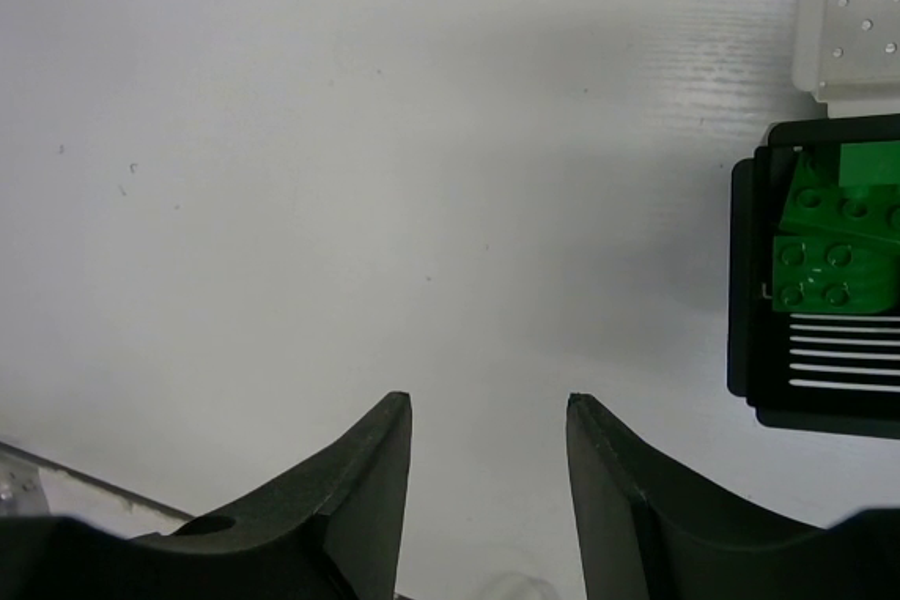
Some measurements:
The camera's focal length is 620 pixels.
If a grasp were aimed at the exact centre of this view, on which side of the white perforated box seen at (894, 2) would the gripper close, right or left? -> left
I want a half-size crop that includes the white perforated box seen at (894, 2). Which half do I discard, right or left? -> left
